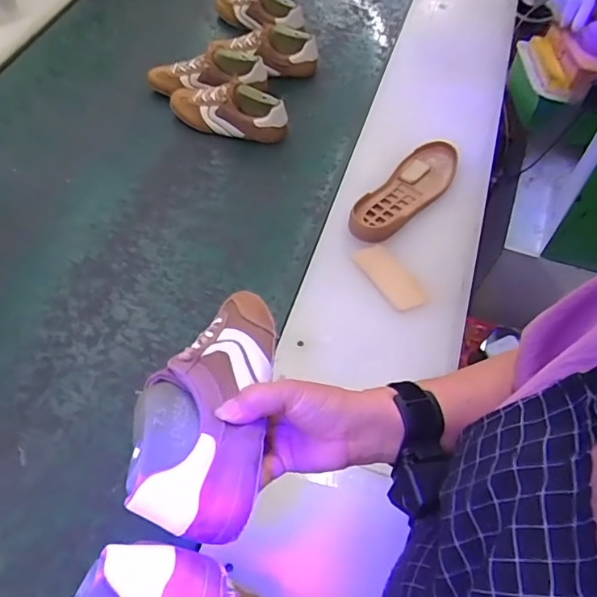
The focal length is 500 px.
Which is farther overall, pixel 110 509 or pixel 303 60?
pixel 303 60

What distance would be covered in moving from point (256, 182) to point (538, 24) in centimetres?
77.3

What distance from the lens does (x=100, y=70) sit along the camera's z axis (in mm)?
1242

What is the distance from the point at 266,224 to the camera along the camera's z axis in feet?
3.01

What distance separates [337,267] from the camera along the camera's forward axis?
808 mm

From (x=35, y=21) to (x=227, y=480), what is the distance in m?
1.41

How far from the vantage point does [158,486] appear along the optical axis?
0.32m

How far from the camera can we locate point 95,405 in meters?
0.72

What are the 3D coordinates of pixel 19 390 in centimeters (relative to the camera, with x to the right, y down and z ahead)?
(-41.1, 13.6, 73.2)

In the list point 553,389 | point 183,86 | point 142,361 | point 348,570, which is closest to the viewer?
point 553,389

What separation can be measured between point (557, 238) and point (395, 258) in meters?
0.31

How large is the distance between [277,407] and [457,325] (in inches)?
16.43

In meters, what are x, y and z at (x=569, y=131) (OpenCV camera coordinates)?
(0.463, -0.286, 0.847)

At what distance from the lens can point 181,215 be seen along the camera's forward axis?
3.012 ft

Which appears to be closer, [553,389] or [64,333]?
[553,389]

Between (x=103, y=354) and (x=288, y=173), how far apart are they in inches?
18.69

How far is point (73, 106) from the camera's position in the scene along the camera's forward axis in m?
1.16

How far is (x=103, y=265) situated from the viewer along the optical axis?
2.833 feet

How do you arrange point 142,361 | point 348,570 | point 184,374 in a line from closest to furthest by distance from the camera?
point 184,374
point 348,570
point 142,361

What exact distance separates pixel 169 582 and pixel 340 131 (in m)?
0.91

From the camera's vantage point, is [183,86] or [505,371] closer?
[505,371]

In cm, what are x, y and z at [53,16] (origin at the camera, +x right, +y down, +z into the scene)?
(-64.2, -74.0, 130.2)

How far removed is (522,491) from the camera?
0.26 m
